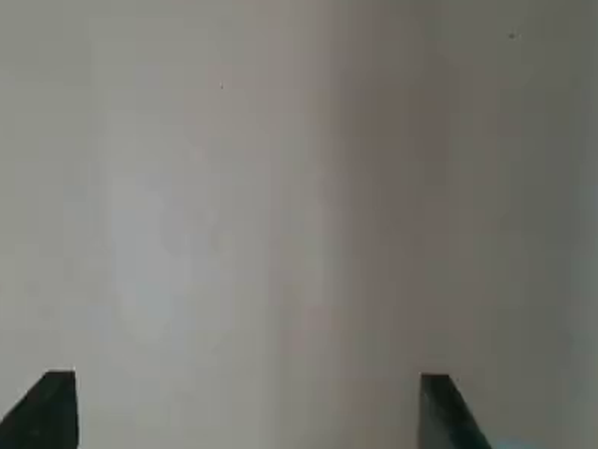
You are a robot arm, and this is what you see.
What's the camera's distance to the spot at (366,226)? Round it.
62 centimeters
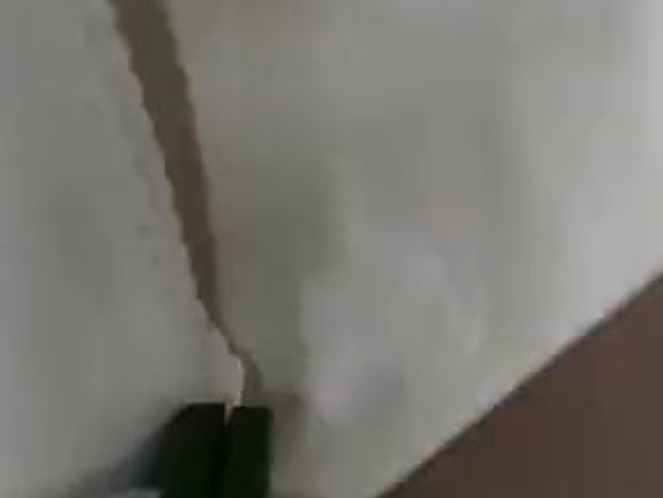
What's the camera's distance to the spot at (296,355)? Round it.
19 centimeters
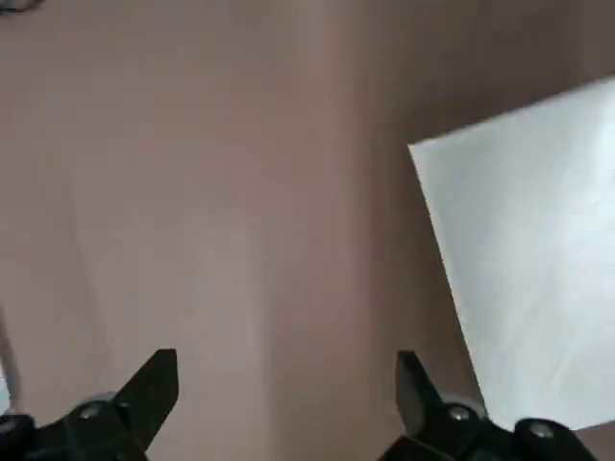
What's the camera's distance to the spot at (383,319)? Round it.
53 centimeters
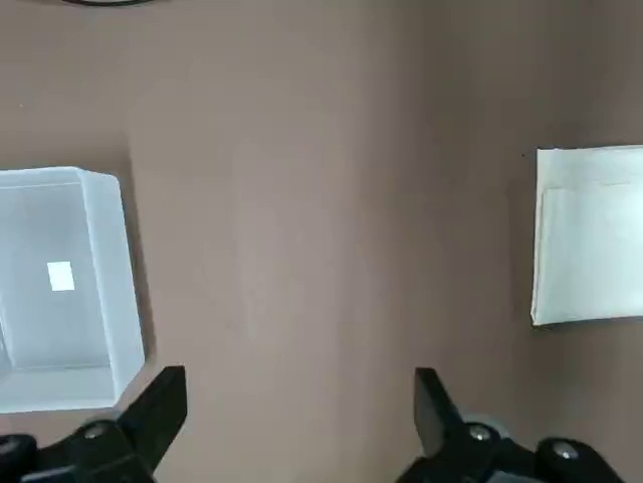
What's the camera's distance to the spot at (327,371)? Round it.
62 centimeters
